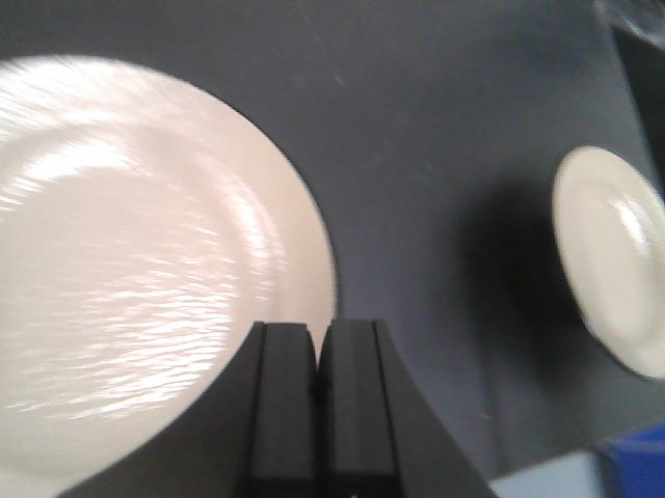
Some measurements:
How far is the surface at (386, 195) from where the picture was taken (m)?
Somewhere near 0.397 meters.
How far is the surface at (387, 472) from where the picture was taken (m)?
Somewhere near 0.071 meters.
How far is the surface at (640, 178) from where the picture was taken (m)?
Somewhere near 0.517 meters.
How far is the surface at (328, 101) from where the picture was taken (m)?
Somewhere near 0.399 meters.
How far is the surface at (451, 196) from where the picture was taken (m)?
Somewhere near 0.437 meters.
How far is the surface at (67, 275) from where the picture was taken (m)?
Somewhere near 0.237 meters.
